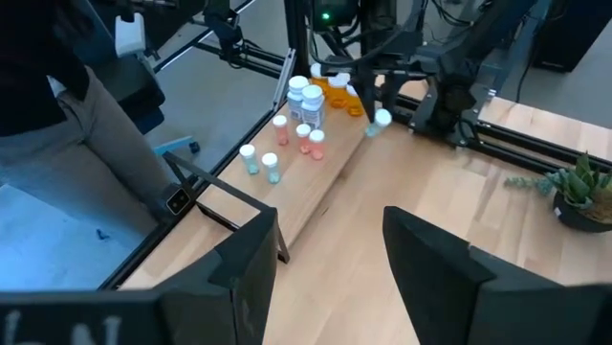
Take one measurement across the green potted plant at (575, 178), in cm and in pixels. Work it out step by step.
Physical size ≈ 10.3 cm
Edges: (554, 211), (588, 160)
Apparent size = √((588 - 554)² + (211 - 160)²) = 61 px
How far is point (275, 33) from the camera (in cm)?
262.1
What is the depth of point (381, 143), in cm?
68.0
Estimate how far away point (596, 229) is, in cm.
49.2
